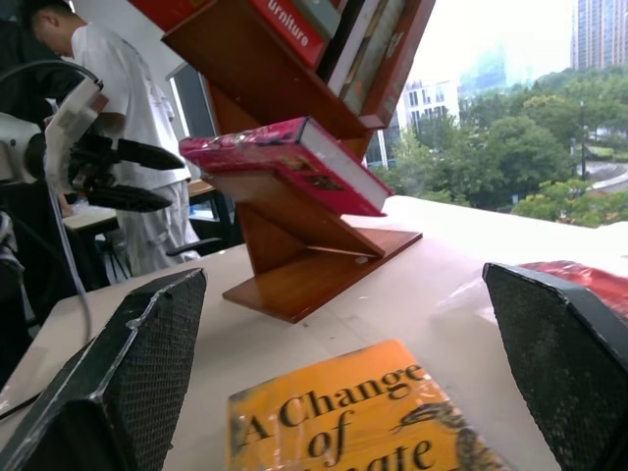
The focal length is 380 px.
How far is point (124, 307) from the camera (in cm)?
7.4
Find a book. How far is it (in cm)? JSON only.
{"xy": [365, 409], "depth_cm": 23.6}
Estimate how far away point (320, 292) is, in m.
0.450
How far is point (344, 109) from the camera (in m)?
0.446
